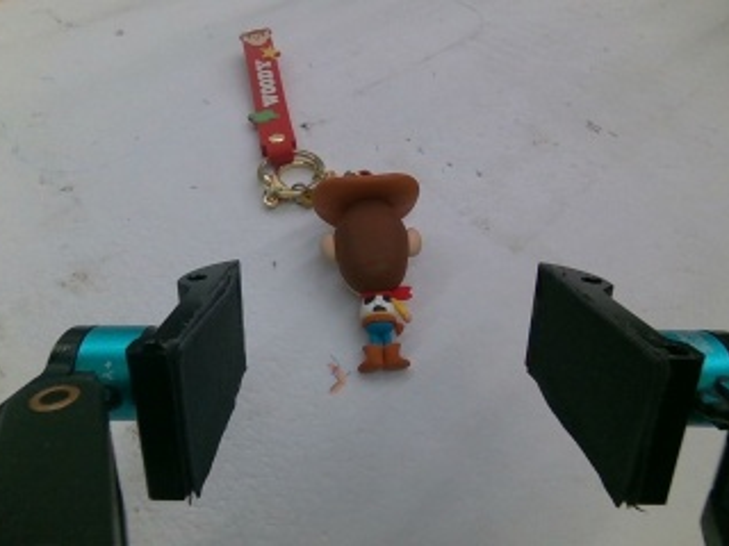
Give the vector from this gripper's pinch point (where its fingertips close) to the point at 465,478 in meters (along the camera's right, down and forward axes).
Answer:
(0.026, 0.053, 0.032)

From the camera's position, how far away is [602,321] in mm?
82

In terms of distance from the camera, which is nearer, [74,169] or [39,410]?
[39,410]

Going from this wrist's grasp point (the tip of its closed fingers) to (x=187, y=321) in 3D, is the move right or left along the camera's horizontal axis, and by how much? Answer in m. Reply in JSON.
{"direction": "left", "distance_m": 0.031}

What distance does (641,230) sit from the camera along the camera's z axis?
0.697 feet

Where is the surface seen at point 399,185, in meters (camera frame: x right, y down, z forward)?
(0.012, -0.032, 0.179)

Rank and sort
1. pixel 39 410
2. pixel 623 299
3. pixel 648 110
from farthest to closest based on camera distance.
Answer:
pixel 648 110
pixel 623 299
pixel 39 410

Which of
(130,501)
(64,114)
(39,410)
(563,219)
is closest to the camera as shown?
(39,410)

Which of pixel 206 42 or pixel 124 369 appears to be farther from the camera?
pixel 206 42

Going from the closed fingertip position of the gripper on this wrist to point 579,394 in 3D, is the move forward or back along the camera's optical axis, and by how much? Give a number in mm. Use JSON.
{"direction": "back", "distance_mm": 26}

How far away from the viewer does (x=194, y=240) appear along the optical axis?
197 millimetres

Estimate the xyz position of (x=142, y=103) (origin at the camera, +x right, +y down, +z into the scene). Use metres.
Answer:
(-0.116, -0.089, 0.252)

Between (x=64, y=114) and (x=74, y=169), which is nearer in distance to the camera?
(x=74, y=169)

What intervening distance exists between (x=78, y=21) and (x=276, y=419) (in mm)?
299

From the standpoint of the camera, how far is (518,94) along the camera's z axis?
272 mm

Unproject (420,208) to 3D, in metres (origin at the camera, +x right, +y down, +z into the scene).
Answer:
(0.024, -0.028, 0.214)

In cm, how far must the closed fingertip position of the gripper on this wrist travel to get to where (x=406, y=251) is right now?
6.5

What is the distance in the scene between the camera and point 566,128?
0.838 ft

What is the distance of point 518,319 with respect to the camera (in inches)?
7.16

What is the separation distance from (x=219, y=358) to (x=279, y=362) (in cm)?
8.1

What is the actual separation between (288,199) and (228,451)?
10.9cm

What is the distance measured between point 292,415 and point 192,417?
0.280 ft

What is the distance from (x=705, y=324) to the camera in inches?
7.28

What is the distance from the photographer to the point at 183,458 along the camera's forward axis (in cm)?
7.1

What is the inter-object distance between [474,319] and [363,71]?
0.554ft

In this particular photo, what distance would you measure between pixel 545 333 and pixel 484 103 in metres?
0.196

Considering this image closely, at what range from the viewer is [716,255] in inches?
8.12
